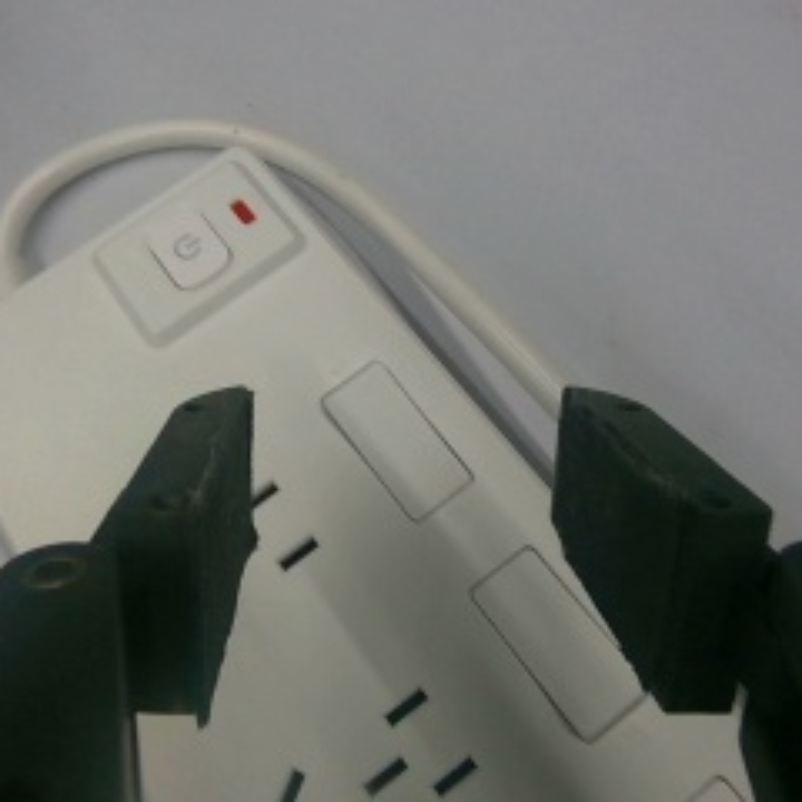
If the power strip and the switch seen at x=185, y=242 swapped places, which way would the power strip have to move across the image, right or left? Left
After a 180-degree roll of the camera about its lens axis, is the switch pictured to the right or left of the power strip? Right
